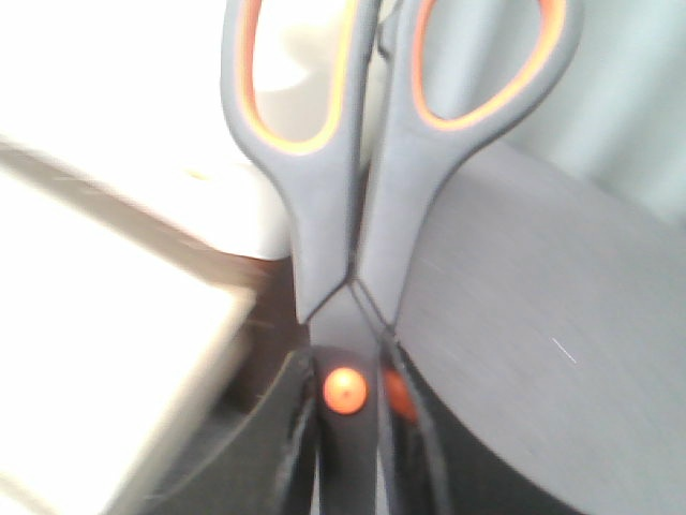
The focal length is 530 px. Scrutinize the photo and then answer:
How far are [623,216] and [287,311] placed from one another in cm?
47.5

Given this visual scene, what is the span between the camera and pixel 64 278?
0.340 meters

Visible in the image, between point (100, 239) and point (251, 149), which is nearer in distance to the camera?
point (251, 149)

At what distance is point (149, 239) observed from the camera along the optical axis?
14.39 inches

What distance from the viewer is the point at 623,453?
0.459 m

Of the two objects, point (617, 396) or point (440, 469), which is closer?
point (440, 469)

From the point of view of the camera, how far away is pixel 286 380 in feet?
0.316

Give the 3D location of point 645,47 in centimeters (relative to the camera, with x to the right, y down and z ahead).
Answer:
(29.4, -18.9, 51.1)

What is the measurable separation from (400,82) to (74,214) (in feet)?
1.043

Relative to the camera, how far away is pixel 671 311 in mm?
563

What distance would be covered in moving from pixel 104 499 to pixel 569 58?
0.246m

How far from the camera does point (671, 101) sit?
53.8cm

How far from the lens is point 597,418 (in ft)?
1.554

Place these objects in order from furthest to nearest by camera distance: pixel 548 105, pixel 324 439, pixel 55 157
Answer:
pixel 548 105 → pixel 55 157 → pixel 324 439

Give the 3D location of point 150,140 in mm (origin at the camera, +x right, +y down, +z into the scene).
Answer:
(-94, -52, 265)

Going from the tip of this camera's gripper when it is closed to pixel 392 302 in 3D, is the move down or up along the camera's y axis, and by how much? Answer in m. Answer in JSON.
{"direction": "up", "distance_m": 0.019}

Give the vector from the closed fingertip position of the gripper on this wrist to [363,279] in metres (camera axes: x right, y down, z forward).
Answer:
(0.002, -0.024, 0.000)

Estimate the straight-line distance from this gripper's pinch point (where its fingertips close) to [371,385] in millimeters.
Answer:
8

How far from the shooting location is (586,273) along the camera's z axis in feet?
1.882

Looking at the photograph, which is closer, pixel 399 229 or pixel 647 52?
pixel 399 229

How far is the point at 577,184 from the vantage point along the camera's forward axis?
65.5 cm

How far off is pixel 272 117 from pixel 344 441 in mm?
197

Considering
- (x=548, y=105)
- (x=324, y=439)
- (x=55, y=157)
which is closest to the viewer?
(x=324, y=439)

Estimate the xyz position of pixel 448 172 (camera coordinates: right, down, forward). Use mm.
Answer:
(24, -16, 117)

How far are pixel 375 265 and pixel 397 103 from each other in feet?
0.119

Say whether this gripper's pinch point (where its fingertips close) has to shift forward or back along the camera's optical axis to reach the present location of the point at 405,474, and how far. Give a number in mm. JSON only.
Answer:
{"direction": "back", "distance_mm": 40}

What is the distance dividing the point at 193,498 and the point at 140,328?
0.936 feet
